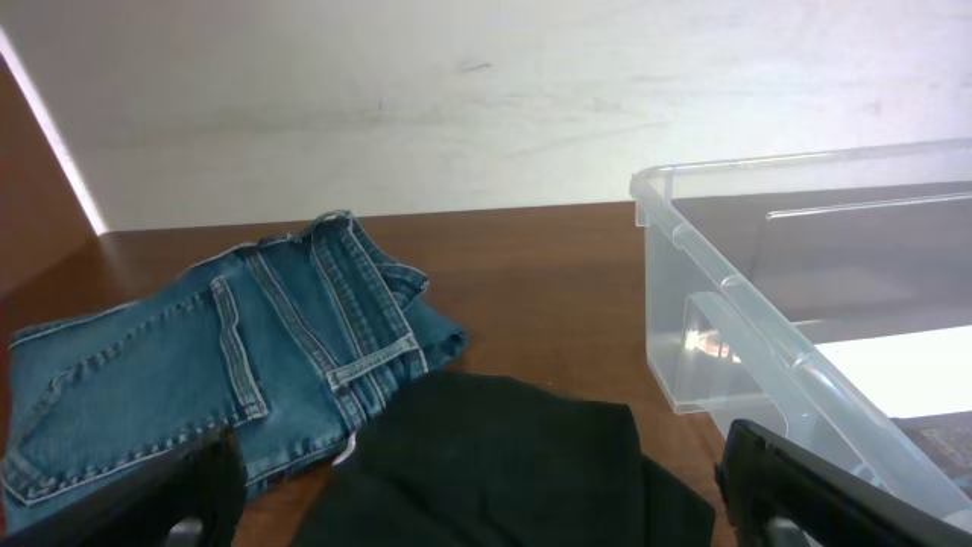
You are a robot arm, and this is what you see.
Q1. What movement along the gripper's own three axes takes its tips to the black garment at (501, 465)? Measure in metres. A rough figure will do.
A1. 0.01 m right; 0.12 m down; 0.11 m forward

